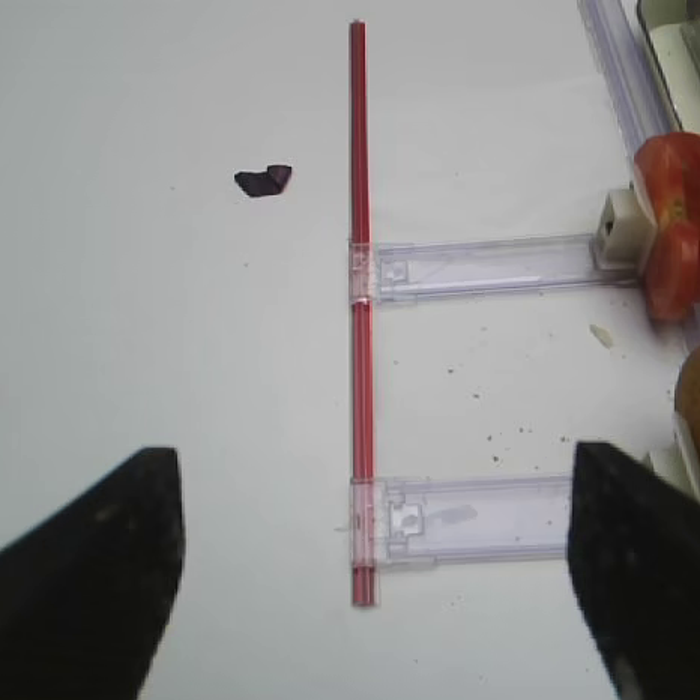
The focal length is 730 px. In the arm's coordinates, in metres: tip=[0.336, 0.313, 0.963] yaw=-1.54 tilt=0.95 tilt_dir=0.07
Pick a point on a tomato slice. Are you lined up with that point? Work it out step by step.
Tomato slice: at (667, 277)
Going straight down, the gripper lands at: (400, 681)
Offset right in the image ≈ 0.129 m
Offset up in the image ≈ 0.162 m
Image right, in the arm's axes = (cos(yaw), sin(yaw)) = (cos(-1.54), sin(-1.54)) = (0.031, -1.000)
Image up, in the arm's axes = (-sin(yaw), cos(yaw)) = (1.000, 0.031)
Move = offset right × image right + offset up × image up = 0.129 × (0.031, -1.000) + 0.162 × (1.000, 0.031) = (0.166, -0.124) m
New position = tip + move = (0.336, 0.313) + (0.166, -0.124) = (0.502, 0.189) m
Distance to move = √(0.166² + (-0.124)²) = 0.207 m
Lined up (within 0.02 m)? 0.207 ≥ 0.02, so no
